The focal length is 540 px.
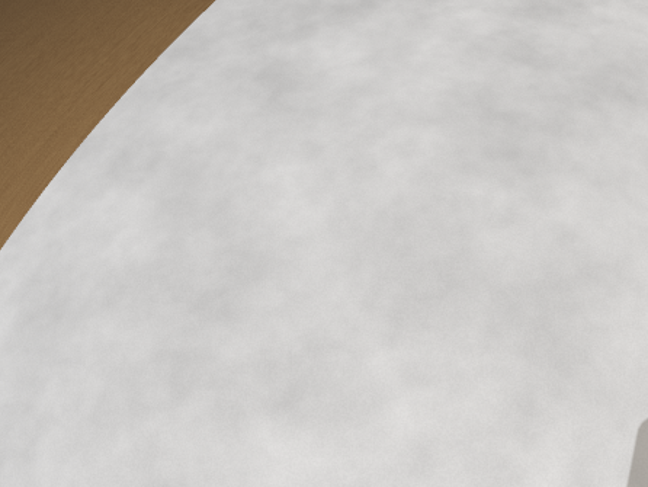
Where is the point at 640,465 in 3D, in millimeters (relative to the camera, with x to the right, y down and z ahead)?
(121, 86, 170)

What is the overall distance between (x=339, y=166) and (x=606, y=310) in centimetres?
15.3

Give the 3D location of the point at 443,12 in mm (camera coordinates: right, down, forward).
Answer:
(85, -169, 360)

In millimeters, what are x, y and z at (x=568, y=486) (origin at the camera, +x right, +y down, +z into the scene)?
(91, 91, 173)

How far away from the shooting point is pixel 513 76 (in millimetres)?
307

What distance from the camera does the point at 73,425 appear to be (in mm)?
222

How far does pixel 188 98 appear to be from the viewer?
0.346 m

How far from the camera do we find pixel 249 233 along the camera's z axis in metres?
0.268

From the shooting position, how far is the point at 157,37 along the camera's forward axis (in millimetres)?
2055

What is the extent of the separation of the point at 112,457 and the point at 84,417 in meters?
0.025

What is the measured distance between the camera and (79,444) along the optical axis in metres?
0.216

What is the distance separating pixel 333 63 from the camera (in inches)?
13.41

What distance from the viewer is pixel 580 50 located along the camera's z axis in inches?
12.42

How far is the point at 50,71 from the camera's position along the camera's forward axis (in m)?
2.095
